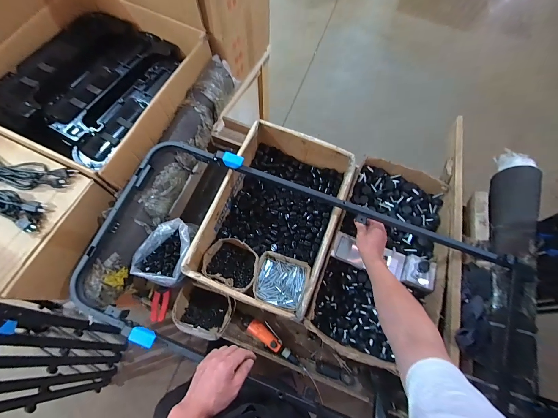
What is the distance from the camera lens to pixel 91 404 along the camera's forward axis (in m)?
1.332

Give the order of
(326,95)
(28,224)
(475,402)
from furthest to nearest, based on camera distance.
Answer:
(326,95) → (28,224) → (475,402)

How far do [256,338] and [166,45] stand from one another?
1068 mm

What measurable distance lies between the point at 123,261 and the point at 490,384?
0.948 meters

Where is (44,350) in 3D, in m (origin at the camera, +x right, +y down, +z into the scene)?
(-0.770, 0.465, 0.880)

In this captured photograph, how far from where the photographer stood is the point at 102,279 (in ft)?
2.280

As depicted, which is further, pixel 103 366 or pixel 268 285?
pixel 103 366

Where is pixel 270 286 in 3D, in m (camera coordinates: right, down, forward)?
(-0.027, 0.241, 0.829)

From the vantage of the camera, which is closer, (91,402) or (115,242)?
(115,242)

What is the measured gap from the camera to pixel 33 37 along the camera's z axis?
2.818ft

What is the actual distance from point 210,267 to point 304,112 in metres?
1.491

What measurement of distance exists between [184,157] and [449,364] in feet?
2.568

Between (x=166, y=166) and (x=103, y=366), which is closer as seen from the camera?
(x=166, y=166)

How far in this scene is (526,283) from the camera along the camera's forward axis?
0.656 metres

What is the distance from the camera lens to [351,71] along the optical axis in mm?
1678

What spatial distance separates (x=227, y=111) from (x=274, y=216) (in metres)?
0.522

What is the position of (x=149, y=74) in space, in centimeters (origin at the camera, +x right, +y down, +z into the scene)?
(-45.1, -46.6, 93.2)

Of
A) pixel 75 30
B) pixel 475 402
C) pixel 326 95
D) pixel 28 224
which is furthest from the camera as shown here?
pixel 326 95

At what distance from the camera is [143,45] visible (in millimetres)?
967

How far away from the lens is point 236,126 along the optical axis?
111.6 cm

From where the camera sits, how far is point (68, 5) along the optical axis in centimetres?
91.3

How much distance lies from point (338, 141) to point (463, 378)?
5.036 feet

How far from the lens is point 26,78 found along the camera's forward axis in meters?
0.843
